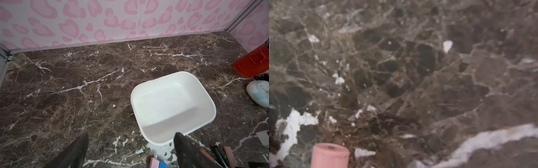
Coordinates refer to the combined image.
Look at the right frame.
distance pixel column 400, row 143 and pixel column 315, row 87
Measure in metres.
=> My estimate is 0.048 m.
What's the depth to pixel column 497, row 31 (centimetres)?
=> Around 12.2 cm.
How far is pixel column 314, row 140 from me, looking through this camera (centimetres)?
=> 10.2 cm.
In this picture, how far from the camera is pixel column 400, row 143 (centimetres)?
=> Around 11.1 cm.
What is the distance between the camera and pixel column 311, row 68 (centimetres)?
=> Somewhere near 10.4 cm.
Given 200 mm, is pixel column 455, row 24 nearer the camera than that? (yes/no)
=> Yes.
